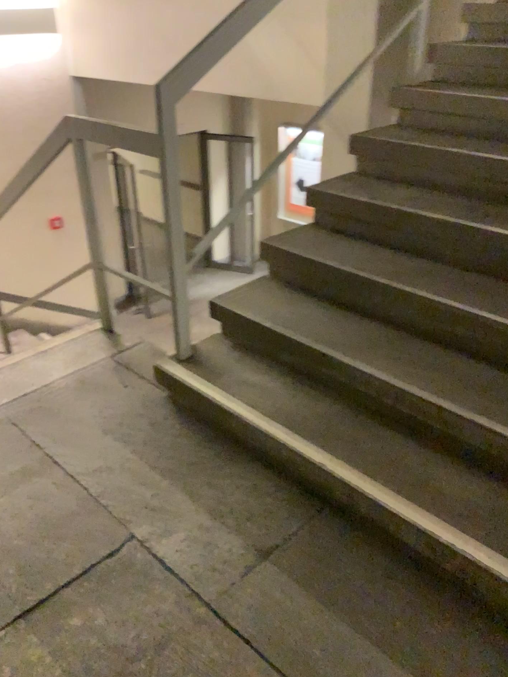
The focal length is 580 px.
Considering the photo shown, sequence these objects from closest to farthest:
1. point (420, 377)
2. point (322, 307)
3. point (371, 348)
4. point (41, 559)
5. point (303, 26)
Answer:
point (41, 559) → point (420, 377) → point (371, 348) → point (322, 307) → point (303, 26)

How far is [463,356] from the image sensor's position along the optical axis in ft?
6.12

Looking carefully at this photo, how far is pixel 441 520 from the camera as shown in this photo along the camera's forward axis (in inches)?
58.4

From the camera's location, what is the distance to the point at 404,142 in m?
2.38

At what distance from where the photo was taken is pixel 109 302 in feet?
8.28

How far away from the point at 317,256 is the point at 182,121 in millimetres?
2283

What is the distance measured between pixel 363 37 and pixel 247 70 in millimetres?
1263

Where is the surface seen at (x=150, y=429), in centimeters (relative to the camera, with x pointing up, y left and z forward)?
(-32, 37, 205)

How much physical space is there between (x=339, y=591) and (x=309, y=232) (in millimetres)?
1482

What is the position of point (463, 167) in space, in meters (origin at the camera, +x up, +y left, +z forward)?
(0.65, -0.80, 2.21)

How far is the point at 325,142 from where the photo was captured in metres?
4.03

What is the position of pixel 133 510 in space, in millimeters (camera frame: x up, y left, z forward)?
(-512, 358, 1729)

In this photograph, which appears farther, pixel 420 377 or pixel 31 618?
pixel 420 377

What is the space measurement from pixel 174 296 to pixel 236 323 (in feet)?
0.91

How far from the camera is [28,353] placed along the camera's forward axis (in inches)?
98.9

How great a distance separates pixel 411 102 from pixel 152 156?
128 cm

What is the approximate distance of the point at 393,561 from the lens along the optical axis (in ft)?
5.12

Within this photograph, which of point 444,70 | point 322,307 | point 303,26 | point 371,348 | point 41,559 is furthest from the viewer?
point 303,26

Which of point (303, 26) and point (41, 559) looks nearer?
point (41, 559)

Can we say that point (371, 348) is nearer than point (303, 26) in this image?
Yes

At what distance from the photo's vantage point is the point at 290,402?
192 centimetres

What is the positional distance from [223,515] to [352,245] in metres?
1.18

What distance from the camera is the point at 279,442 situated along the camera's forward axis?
177 cm
